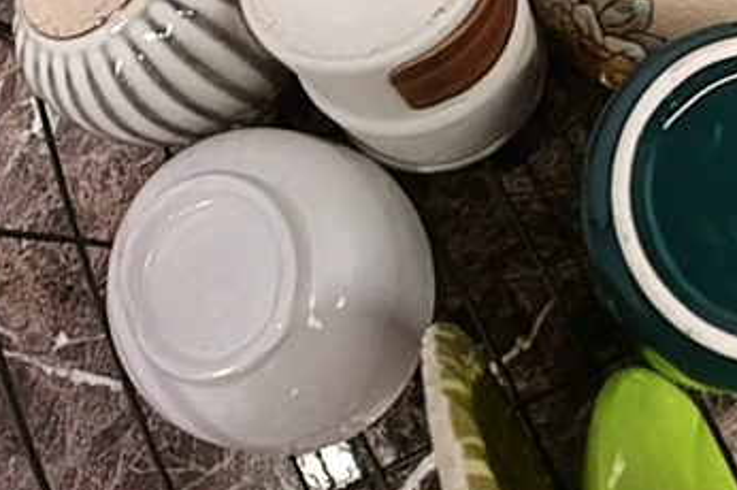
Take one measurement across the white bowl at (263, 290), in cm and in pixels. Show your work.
Actual span ≈ 9.5 cm
Edges: (217, 443), (322, 139)
Span in the image = √((322 - 217)² + (443 - 139)²) = 322 px
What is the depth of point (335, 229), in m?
0.197
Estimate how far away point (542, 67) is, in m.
0.227
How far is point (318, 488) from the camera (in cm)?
26.7
